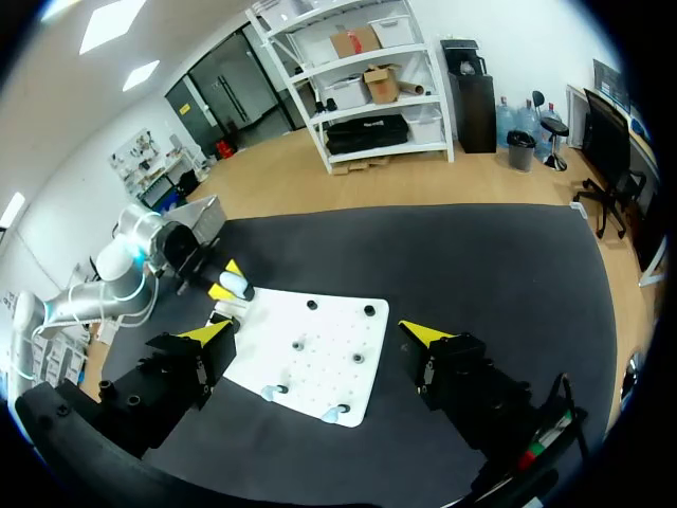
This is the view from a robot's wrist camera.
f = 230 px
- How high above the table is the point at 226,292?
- 43mm
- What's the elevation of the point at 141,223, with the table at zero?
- 193mm
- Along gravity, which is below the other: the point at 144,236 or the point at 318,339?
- the point at 318,339
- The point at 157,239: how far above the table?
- 161mm
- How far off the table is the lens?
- 260mm
